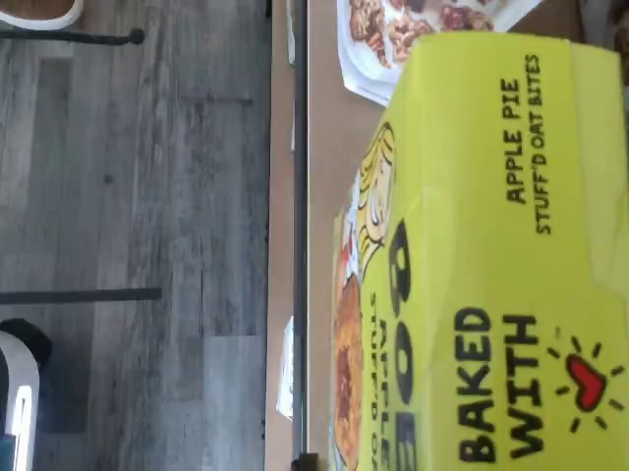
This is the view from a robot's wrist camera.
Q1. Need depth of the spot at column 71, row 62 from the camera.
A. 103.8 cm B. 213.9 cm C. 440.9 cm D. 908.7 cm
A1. A.

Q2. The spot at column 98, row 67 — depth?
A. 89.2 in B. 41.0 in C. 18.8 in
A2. B.

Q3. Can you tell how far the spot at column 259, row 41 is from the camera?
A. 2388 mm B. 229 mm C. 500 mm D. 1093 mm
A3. D.

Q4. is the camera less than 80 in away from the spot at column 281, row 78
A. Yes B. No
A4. A.

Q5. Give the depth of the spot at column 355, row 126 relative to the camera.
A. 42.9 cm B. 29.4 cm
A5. B.

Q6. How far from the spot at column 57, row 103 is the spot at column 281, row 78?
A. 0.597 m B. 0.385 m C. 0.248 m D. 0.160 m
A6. B.

